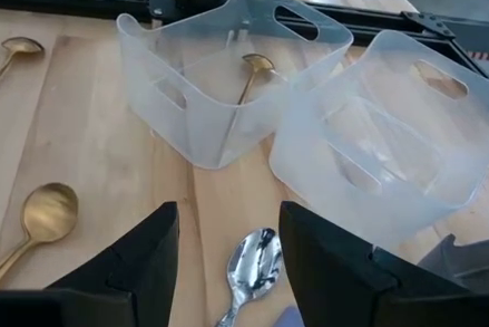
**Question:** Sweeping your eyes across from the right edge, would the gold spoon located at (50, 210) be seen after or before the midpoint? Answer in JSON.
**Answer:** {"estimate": "after"}

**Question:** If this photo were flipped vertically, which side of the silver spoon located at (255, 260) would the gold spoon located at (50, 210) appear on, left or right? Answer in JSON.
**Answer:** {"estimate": "left"}

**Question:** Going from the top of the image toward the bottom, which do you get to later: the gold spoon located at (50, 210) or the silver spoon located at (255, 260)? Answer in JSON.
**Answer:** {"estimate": "the silver spoon"}

